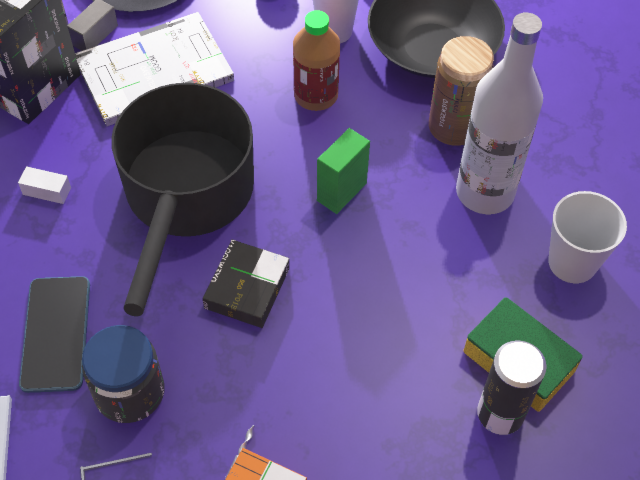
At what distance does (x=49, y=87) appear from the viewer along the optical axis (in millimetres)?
1388

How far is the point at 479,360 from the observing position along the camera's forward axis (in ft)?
3.94

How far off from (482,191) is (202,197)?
34.1 cm

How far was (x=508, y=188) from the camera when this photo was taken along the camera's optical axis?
1.28 metres

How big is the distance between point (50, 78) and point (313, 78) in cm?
34.8

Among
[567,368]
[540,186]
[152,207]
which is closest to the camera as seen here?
[567,368]

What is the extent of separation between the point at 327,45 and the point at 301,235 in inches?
9.53

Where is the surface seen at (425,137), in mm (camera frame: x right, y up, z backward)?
(139, 135, -1385)

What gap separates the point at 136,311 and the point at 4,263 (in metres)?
0.25

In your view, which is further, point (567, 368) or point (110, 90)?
point (110, 90)

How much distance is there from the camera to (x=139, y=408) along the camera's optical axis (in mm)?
1139

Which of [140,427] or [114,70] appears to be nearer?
[140,427]

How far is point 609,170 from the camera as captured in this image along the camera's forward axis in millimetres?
1360

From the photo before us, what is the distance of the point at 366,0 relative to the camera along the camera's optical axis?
1.52 metres

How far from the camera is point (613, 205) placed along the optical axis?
4.005ft

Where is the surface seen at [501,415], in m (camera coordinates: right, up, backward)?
(0.194, -0.187, -1.118)

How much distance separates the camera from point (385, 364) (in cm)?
120.9
